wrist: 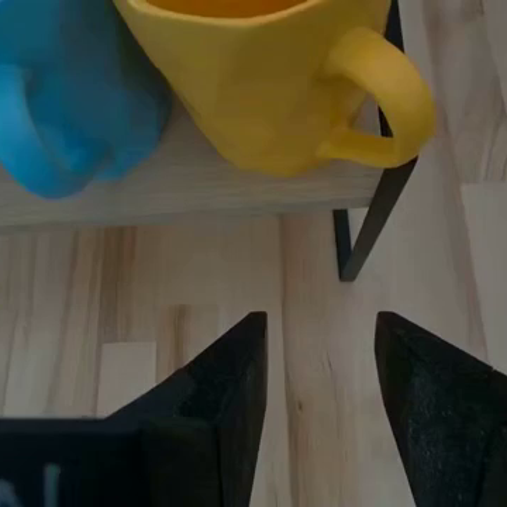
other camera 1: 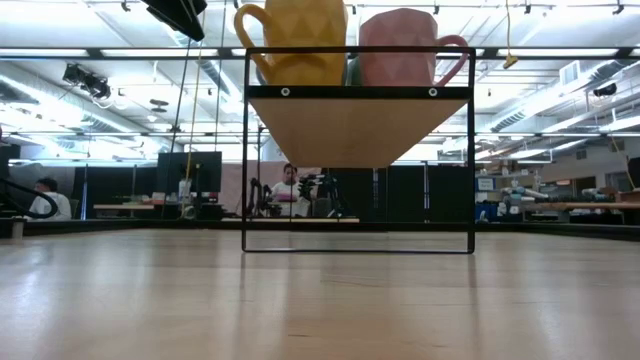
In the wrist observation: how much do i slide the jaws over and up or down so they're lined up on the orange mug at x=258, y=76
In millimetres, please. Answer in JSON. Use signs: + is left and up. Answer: {"left_mm": 18, "up_mm": 60}
